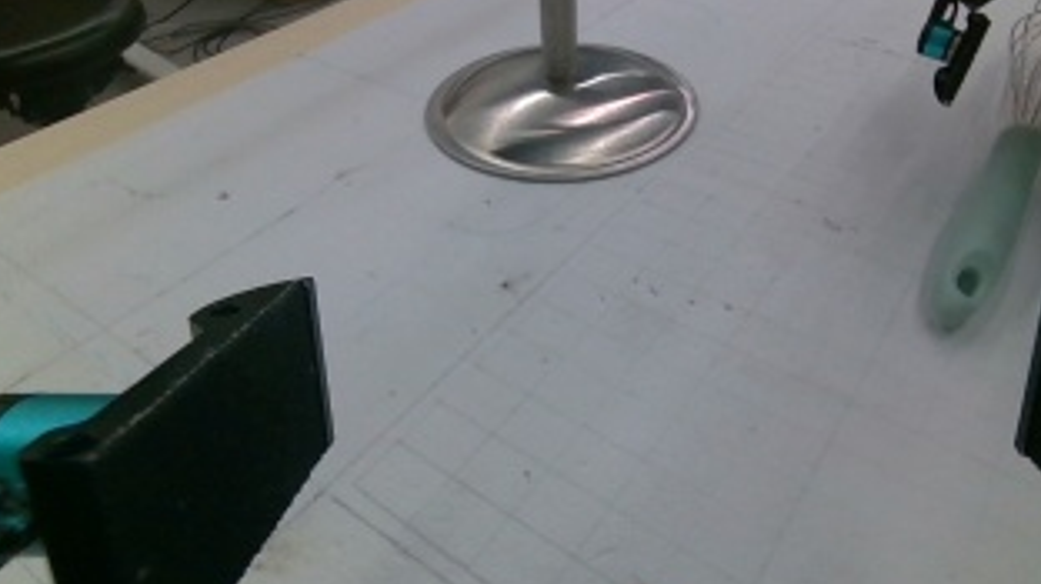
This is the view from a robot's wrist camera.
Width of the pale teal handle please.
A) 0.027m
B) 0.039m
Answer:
A) 0.027m
